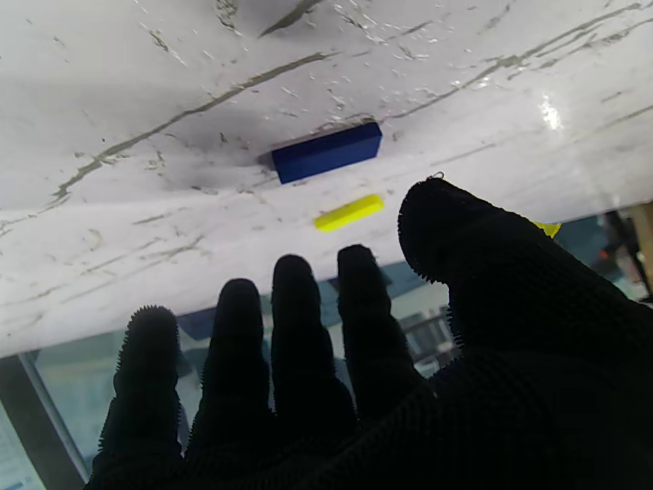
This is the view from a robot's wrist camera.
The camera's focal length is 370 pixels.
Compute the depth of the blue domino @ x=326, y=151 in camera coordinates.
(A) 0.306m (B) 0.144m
B
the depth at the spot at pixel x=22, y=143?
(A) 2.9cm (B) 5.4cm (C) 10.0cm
C
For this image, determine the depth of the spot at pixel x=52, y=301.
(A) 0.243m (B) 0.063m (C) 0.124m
A
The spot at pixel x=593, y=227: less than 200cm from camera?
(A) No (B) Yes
B
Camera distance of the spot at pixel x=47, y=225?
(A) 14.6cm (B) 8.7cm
A
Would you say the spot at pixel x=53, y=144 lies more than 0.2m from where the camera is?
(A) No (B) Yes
A
